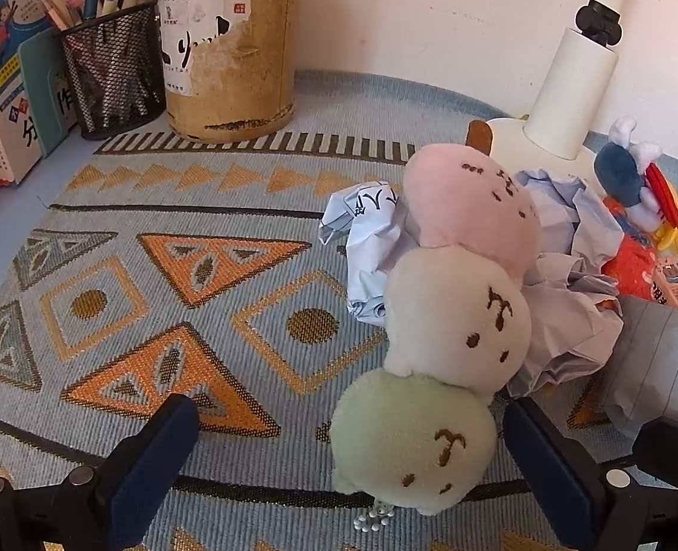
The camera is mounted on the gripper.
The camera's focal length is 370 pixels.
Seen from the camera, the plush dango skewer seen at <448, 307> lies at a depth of 3.5 inches.
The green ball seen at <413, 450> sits 3.1 inches from the camera.
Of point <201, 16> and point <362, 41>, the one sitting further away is point <362, 41>.
